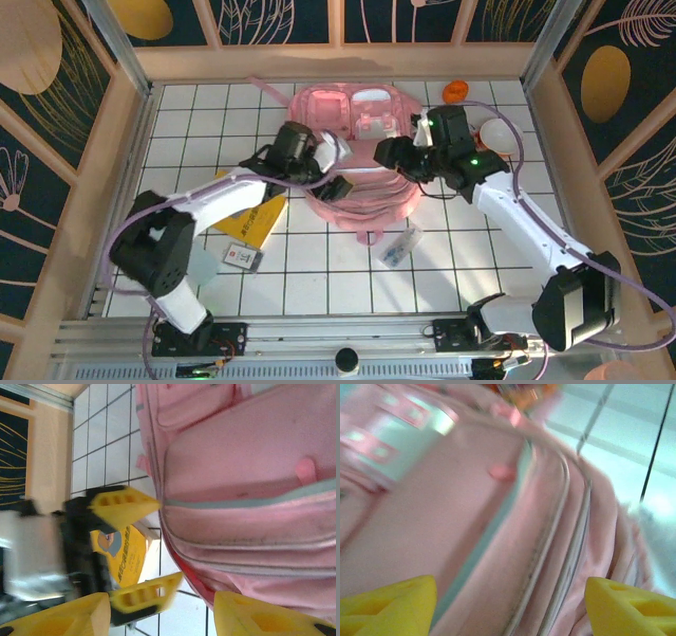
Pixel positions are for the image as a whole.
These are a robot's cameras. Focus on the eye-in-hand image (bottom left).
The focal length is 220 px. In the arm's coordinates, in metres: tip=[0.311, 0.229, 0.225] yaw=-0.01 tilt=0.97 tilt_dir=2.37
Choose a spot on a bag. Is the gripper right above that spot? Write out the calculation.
Bag: at (246, 468)
Where the gripper would land: (282, 575)
Offset right in the image ~ -0.024 m
Offset up in the image ~ 0.103 m
Image right, in the arm's axes = (cos(yaw), sin(yaw)) = (cos(-0.01), sin(-0.01)) = (1.000, -0.010)
Image up, in the arm's axes = (-sin(yaw), cos(yaw)) = (0.010, 1.000)
Move = offset right * image right + offset up * image up = -0.024 * (1.000, -0.010) + 0.103 * (0.010, 1.000) = (-0.023, 0.103) m
Goal = tip + move = (0.311, 0.229) + (-0.023, 0.103) = (0.288, 0.332) m
Length of the move = sqrt((-0.023)**2 + 0.103**2) = 0.106 m
Lined up (within 0.02 m)? 0.106 >= 0.02, so no
